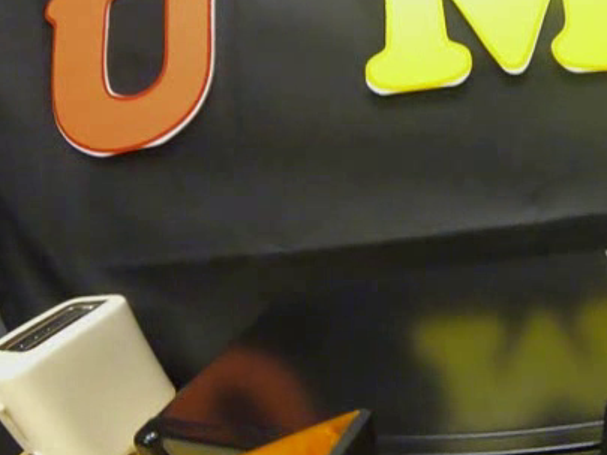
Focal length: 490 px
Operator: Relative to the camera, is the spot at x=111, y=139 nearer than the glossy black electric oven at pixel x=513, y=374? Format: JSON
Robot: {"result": false}
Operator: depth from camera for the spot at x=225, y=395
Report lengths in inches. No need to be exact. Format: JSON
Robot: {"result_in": 8}
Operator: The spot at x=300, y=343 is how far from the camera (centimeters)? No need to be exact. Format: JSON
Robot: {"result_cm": 25}
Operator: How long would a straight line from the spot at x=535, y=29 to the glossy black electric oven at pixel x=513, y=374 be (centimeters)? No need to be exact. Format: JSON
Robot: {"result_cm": 41}
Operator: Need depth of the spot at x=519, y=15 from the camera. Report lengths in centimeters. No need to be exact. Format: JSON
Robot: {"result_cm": 41}
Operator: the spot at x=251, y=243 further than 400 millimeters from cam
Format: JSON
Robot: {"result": true}
